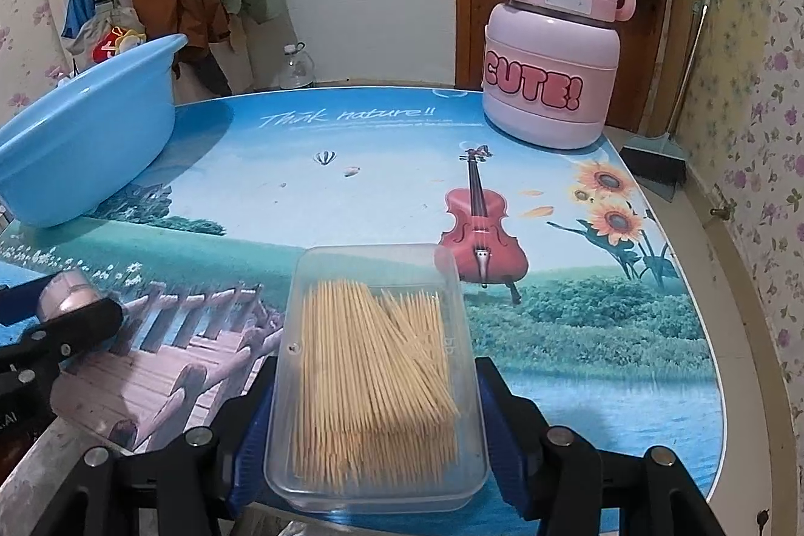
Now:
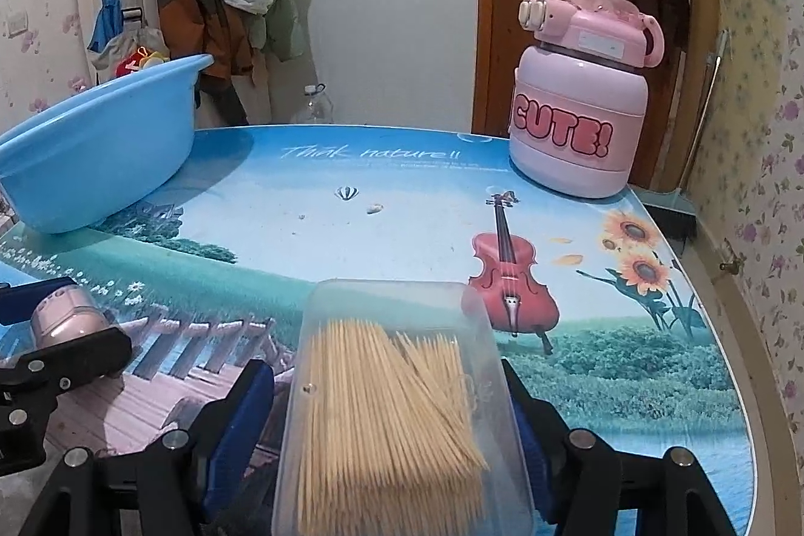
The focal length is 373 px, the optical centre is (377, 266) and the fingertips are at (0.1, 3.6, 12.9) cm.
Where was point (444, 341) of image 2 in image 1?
[426, 297]
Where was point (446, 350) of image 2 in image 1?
[427, 305]
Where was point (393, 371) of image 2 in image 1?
[375, 328]
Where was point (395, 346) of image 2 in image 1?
[380, 304]
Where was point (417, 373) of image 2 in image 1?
[398, 328]
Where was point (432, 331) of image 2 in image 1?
[414, 287]
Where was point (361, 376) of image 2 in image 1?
[347, 333]
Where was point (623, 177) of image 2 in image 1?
[597, 128]
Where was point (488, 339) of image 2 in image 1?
[455, 292]
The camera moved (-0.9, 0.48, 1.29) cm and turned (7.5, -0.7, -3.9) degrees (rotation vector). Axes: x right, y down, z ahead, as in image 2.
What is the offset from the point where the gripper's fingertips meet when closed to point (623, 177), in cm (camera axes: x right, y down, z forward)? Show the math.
In image 1: (597, 128)
Lens distortion: too large to triangulate
Estimated depth: about 22.8 cm
Right of the camera: about 18.4 cm
Down from the camera: about -6.6 cm
From the fingertips = (right, down, depth) - fingertips = (18.4, -6.6, 22.8) - (0.1, 3.6, 12.9) = (18.3, -10.2, 9.9) cm
Between the fingers? no
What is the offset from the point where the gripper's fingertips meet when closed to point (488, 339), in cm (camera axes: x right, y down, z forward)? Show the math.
In image 1: (455, 292)
Lens distortion: too large to triangulate
Estimated depth: about 12.4 cm
Right of the camera: about 3.9 cm
Down from the camera: about 2.6 cm
From the fingertips = (right, down, depth) - fingertips = (3.9, 2.6, 12.4) - (0.1, 3.6, 12.9) = (3.8, -1.0, -0.5) cm
Between the fingers? maybe
